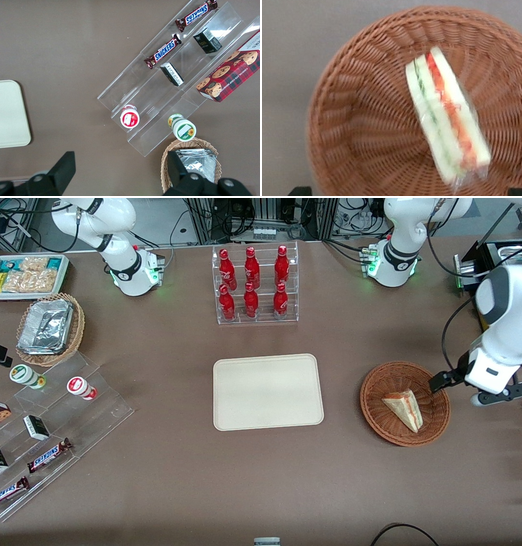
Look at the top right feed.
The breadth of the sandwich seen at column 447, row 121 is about 0.056 metres.
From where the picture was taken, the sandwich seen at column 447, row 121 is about 0.318 metres away.
